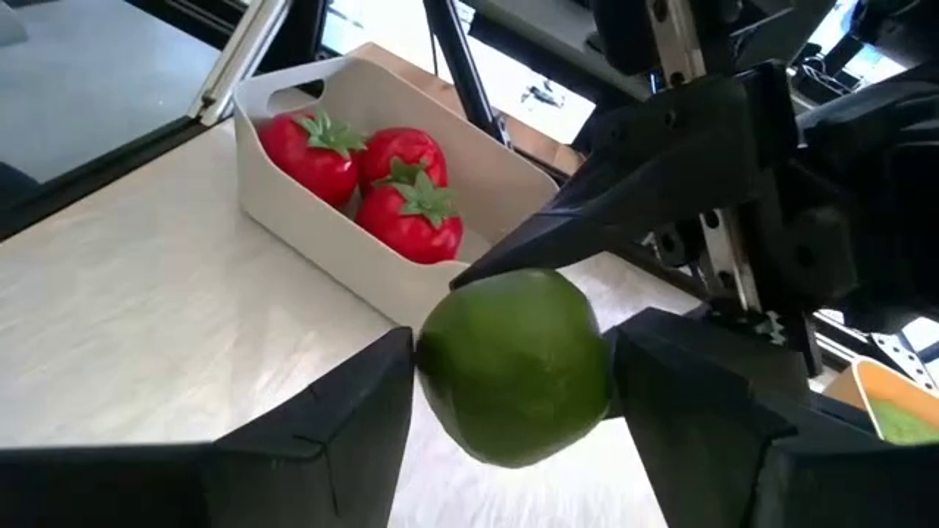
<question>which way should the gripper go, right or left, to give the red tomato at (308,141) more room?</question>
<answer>Right.</answer>
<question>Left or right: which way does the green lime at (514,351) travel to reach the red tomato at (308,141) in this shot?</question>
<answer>Left.</answer>
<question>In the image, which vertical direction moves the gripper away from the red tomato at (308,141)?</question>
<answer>Down.</answer>
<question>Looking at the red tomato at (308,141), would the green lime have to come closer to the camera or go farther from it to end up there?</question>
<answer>Farther.</answer>
